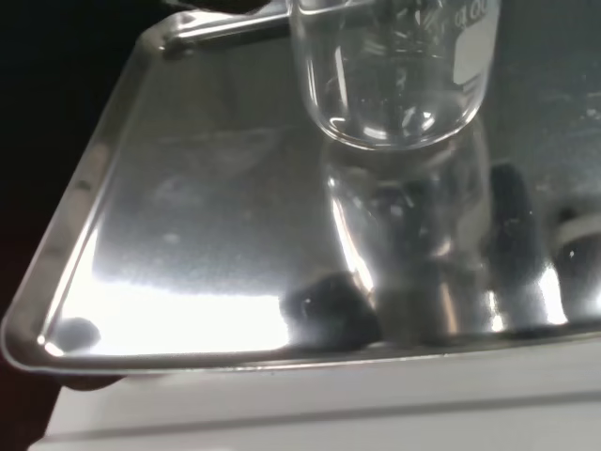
Checking: how far is the spot at [79, 197] from my camera right now?
16.5 cm.
For the log: distance between the spot at [15, 351] and the spot at [300, 308]?
6.2 cm.
Quick one: depth of the spot at [500, 308]?
11.6 cm.
distance camera the spot at [15, 351]
12.6 cm.
Using depth, how far is the spot at [558, 242] from the steel pan located at [187, 207]?
9.4 cm.
The spot at [176, 69] or the steel pan located at [187, 207], farther from camera?
The spot at [176, 69].
From this vantage point, how far off is the spot at [300, 308]?
12.6 cm.
